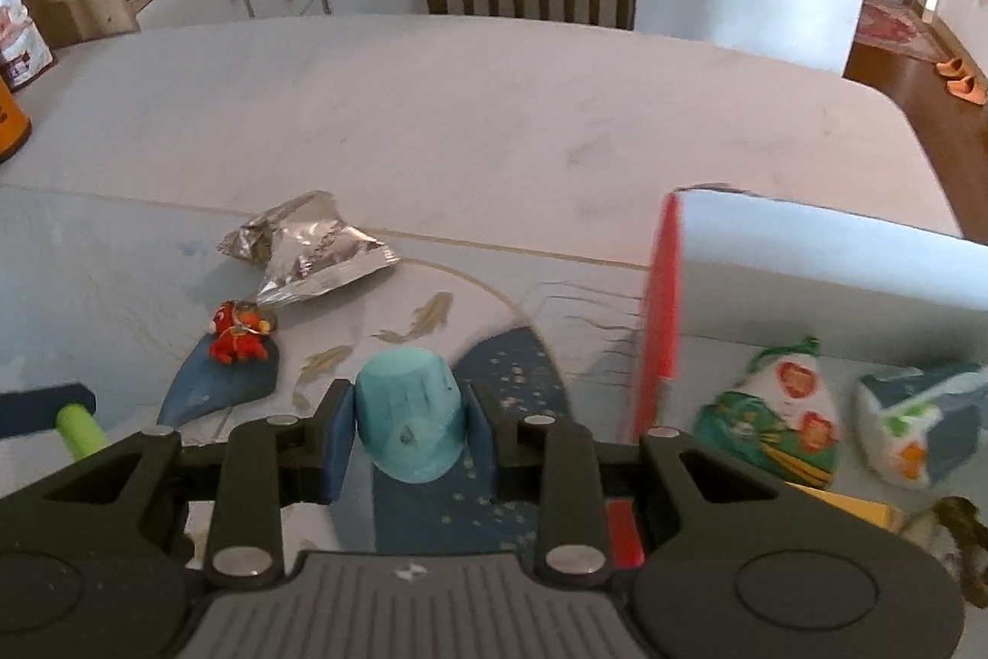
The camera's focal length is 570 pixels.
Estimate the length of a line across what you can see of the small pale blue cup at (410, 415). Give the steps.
True size ≈ 3.2 cm
Edges: (404, 346), (417, 484)
Size in the image = √((417 − 404)² + (484 − 346)²) = 139 px
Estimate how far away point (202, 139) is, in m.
0.495
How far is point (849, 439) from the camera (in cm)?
23.2
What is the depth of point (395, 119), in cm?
45.9
